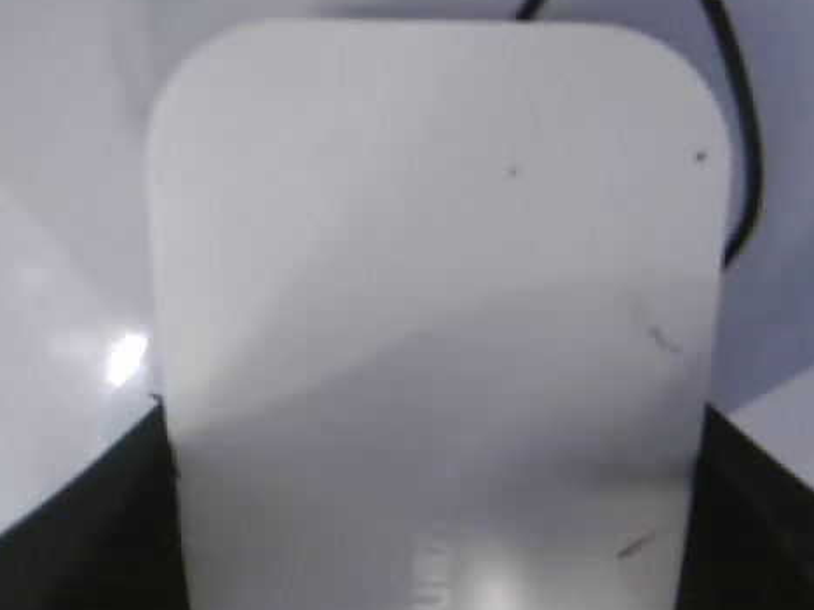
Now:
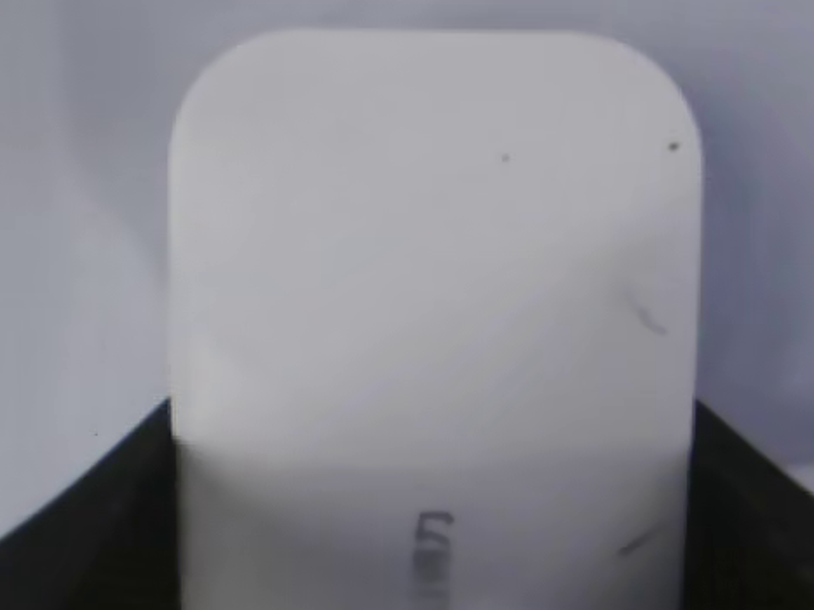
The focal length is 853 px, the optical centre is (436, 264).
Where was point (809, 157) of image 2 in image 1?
out of view
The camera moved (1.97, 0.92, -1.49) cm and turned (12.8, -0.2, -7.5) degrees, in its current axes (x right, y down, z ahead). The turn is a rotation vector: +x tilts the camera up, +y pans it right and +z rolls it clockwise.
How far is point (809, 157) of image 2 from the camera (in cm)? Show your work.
In image 1: out of view, so can't triangulate
Estimated depth ~ 12.9 cm
